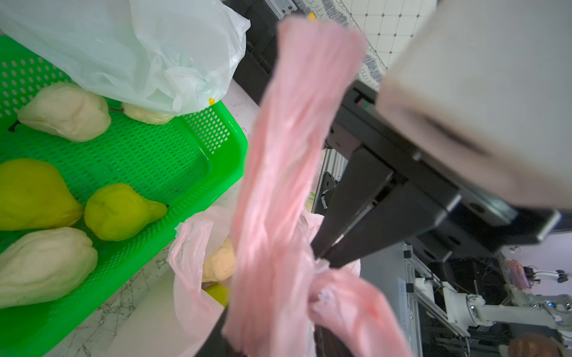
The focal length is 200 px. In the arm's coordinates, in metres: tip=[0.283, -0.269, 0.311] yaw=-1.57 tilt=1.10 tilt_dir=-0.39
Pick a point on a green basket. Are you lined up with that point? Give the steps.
Green basket: pixel (179, 161)
Where the gripper would land if lowered vertically: (163, 289)
Error right in the picture ≈ -0.024 m, after correcting for the viewing angle (in raw pixels, the point is right of the landing spot)
Error up in the picture ≈ 0.198 m
Picture right, in the arm's axes = (cos(yaw), sin(yaw)) = (cos(-1.57), sin(-1.57)) = (0.001, -1.000)
Picture up, in the arm's axes = (-sin(yaw), cos(yaw)) = (1.000, 0.001)
Move = error right * picture right + error up * picture up = -0.024 * (0.001, -1.000) + 0.198 * (1.000, 0.001) = (0.198, 0.024) m
Target = tip + move = (0.283, -0.269) + (0.198, 0.024) = (0.481, -0.245) m
Distance to move = sqrt(0.198^2 + 0.024^2) = 0.199 m
Lined up (within 0.02 m)? 0.199 >= 0.02, so no
